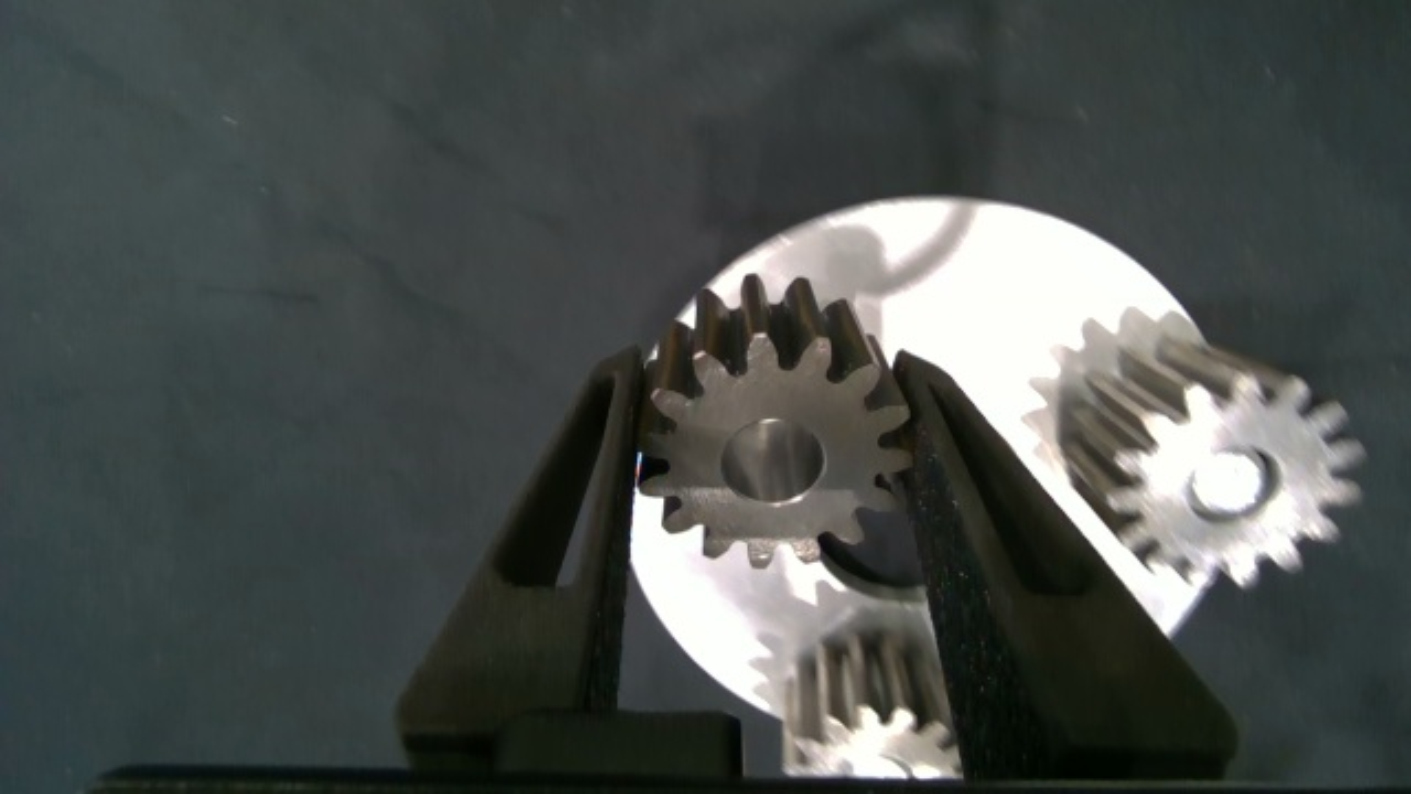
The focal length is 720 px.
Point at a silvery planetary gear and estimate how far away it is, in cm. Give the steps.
Pixel: (1207, 453)
Edges: (1177, 568), (1246, 361)
Apparent size = √((1246 - 1177)² + (568 - 361)²) = 218 px
Physical size ≈ 3.7 cm
Distance = focal length × physical size / apparent size = 720 × 3.7 / 218 = 12.2 cm
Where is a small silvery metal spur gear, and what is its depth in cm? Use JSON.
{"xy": [772, 387], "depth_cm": 10.4}
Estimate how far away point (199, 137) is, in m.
0.158
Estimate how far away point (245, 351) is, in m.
0.173
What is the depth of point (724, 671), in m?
0.181
